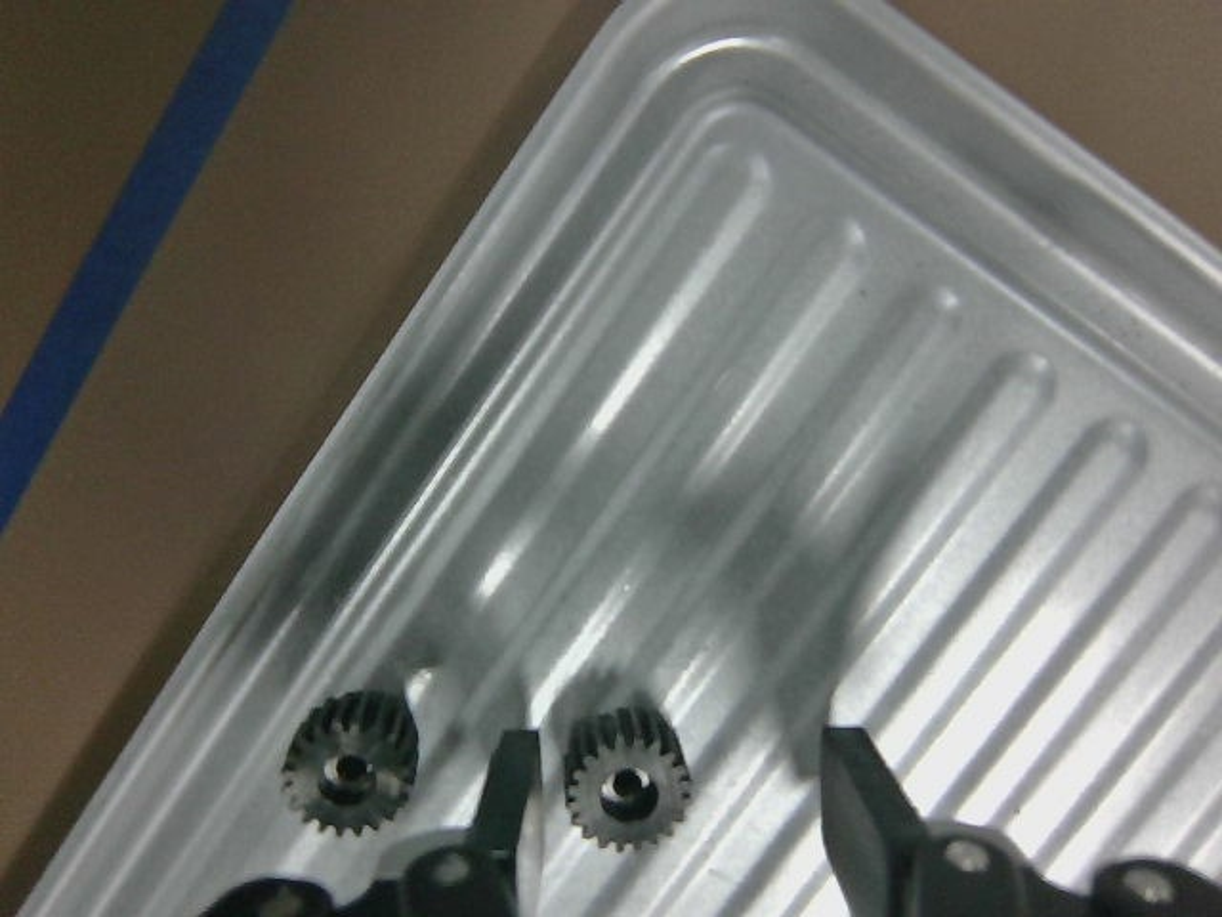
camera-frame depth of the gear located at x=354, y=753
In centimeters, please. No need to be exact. 15
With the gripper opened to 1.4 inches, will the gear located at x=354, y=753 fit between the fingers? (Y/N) Y.
